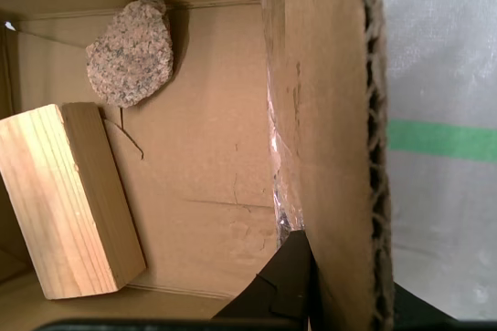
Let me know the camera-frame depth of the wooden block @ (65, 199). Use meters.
0.215 m
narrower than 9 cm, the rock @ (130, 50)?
yes
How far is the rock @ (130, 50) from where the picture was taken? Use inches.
8.2 in
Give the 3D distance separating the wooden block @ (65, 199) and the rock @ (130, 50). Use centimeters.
9.8 cm
